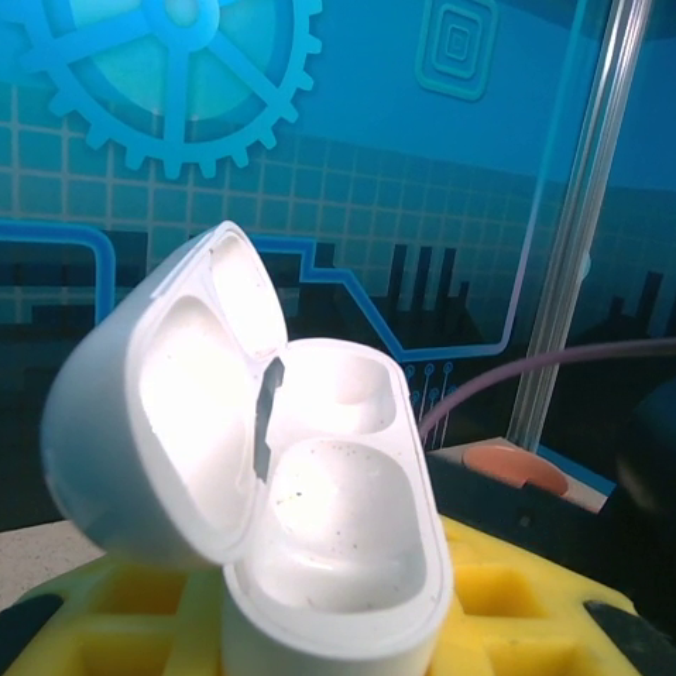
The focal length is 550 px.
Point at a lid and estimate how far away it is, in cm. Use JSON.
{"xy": [201, 330], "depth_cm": 7.7}
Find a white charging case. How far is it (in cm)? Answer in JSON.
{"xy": [209, 441], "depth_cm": 6.8}
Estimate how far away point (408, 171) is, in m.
0.659
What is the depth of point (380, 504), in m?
0.069
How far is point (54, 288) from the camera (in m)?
0.492
